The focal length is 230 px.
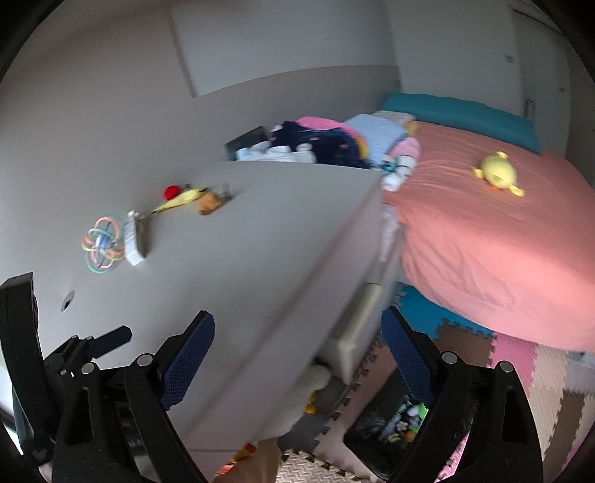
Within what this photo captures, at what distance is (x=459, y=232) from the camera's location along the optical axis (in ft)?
2.015

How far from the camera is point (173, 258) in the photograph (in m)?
0.329

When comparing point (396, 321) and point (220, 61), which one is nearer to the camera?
point (396, 321)

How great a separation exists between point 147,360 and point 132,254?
357 millimetres

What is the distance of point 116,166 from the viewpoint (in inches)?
15.83

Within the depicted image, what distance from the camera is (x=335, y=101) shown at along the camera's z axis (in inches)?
40.86

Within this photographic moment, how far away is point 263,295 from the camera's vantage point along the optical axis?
9.44 inches

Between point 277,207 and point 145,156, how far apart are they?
41.2 cm

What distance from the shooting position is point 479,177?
75.4 cm

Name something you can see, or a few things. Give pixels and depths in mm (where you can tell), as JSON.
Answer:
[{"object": "white plush", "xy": [309, 386], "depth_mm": 652}, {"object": "pink bed", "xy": [502, 238]}, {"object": "yellow plush", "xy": [498, 175]}, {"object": "tube", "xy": [132, 240], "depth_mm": 352}, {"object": "peel", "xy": [182, 199], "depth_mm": 453}]

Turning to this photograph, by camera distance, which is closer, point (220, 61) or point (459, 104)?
point (220, 61)

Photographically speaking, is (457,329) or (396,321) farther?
(457,329)

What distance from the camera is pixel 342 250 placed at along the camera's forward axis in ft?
0.997

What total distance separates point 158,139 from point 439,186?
3.194 feet

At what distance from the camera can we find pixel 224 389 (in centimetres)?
17.5

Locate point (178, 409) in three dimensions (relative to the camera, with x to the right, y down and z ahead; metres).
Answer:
(-0.113, 0.153, 0.157)

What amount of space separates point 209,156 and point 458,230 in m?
0.825

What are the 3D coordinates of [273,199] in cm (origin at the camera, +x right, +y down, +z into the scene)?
(-3.9, -8.6, 38.1)
